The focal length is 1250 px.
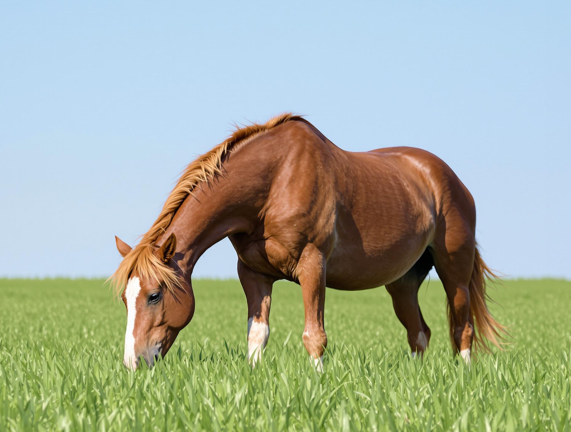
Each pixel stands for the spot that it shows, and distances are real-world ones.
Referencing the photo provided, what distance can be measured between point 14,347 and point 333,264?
400 cm

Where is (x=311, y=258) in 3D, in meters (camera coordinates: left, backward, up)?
(-0.22, -10.49, -0.35)

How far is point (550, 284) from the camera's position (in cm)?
5830

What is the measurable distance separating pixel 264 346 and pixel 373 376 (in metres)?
1.92

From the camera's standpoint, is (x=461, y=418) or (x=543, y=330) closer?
(x=461, y=418)

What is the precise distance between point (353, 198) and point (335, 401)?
13.5 ft

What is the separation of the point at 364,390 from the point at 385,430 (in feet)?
6.99

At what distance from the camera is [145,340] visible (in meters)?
9.87

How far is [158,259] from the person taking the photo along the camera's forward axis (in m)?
9.73

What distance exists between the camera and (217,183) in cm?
1042

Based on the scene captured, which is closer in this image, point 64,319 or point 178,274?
point 178,274

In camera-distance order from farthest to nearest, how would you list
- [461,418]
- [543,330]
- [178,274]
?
[543,330] → [178,274] → [461,418]

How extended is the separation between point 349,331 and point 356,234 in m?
9.47

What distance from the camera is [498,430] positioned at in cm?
652

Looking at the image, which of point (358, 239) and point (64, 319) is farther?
point (64, 319)

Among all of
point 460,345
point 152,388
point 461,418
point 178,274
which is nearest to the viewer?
point 461,418

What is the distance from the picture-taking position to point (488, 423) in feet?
21.2

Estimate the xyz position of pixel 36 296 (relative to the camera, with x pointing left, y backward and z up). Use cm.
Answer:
(802, -4023, -260)

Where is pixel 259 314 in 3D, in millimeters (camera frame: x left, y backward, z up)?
(231, -11053, -874)

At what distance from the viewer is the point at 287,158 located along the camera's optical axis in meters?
11.0

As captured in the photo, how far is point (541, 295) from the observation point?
45.5 m

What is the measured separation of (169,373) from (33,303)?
2419 cm

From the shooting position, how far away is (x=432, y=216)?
43.6ft
